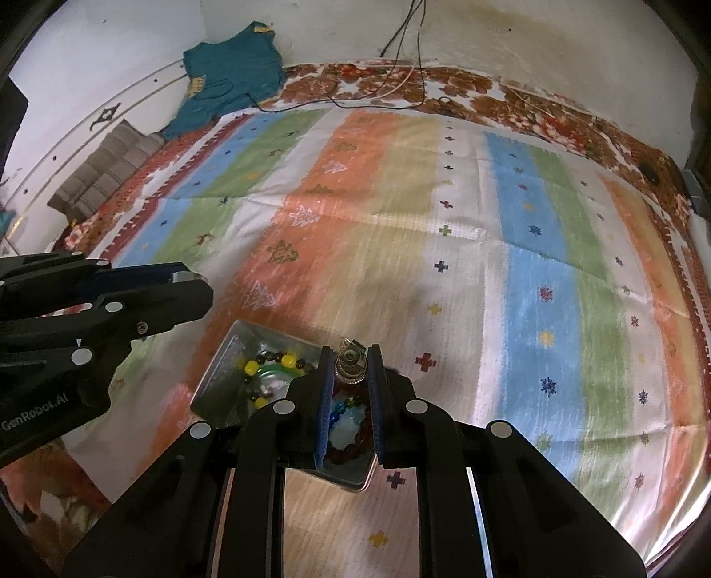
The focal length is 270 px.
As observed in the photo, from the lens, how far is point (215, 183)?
1.433ft

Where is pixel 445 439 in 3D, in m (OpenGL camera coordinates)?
(0.025, -0.040, -0.064)

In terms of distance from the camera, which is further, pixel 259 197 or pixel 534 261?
pixel 259 197

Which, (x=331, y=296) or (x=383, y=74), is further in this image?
(x=383, y=74)

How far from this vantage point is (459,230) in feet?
1.09

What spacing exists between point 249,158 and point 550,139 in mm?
763

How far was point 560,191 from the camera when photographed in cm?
39.1

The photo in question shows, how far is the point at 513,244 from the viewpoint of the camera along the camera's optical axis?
319 millimetres

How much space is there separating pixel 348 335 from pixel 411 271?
10.3 cm

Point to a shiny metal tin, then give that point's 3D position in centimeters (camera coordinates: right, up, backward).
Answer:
[221, 369], at (-10.9, -6.4, -19.9)

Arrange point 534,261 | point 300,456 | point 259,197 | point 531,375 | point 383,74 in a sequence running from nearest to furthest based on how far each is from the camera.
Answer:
point 300,456
point 531,375
point 534,261
point 259,197
point 383,74

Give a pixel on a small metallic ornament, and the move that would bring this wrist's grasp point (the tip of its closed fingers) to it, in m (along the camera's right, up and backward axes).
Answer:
[350, 363], offset (-0.003, 0.003, 0.006)

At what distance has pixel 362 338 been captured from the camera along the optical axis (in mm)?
268

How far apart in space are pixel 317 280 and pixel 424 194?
8.10 inches

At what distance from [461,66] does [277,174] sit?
2.514 ft

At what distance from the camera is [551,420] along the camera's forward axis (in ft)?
0.65

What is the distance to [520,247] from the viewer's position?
0.32 metres

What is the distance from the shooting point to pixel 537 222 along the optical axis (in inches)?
13.51

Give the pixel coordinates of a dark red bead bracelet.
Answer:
(350, 449)

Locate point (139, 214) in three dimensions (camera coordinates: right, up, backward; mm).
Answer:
(-444, 157, -420)
